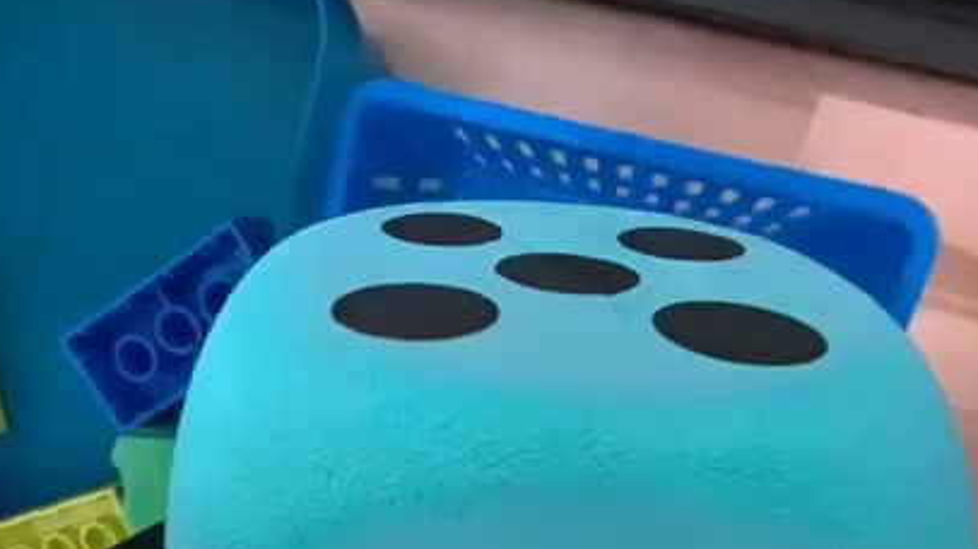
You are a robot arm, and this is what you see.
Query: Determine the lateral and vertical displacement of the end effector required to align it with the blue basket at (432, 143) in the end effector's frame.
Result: Go 1.7 cm left and 4.5 cm up.
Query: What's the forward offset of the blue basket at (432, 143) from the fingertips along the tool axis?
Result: 8.1 cm from the fingertips.
